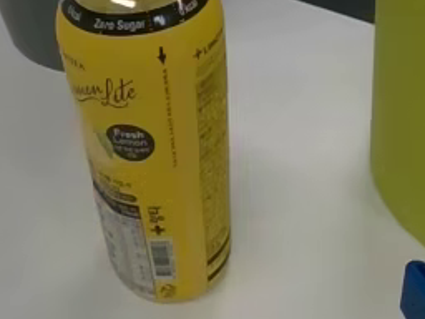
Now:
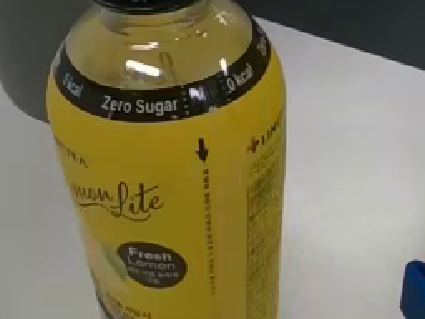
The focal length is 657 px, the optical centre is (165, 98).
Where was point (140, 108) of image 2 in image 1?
[120, 26]
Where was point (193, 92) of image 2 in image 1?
[156, 17]
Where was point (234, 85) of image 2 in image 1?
[184, 11]
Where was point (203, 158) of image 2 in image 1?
[162, 61]
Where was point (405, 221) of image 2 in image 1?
[343, 142]
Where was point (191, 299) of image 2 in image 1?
[159, 170]
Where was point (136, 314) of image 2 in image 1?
[121, 185]
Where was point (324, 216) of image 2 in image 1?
[278, 139]
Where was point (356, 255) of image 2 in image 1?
[301, 167]
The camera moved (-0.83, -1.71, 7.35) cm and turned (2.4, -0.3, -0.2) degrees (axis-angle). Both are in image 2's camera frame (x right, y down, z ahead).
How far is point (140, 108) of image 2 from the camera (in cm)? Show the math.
Same point in image 1: (120, 26)
Lens distortion: small
Without the rotation = (120, 26) rotated by (-2.4, 0.3, 0.2) degrees = (124, 54)
Disparity in y = 54 - 108 = -54 px
Pixels from centre = 54 - 98 = -44 px
Depth = (focal length * move down - pixels from centre * move ahead) / disparity = (657 * (-1.71) - (-44) * 7.35) / (-54) = (-1123.47 - (-323.4)) / (-54) = -800.07 / (-54) = 14.8 cm
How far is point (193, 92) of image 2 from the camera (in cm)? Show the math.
Same point in image 1: (156, 17)
Lens distortion: small
Without the rotation = (156, 17) rotated by (-2.4, 0.3, 0.2) degrees = (160, 45)
Disparity in y = 45 - 92 = -47 px
Pixels from centre = 45 - 98 = -53 px
Depth = (focal length * move down - pixels from centre * move ahead) / disparity = (657 * (-1.71) - (-53) * 7.35) / (-47) = (-1123.47 - (-389.55)) / (-47) = -733.92 / (-47) = 15.6 cm
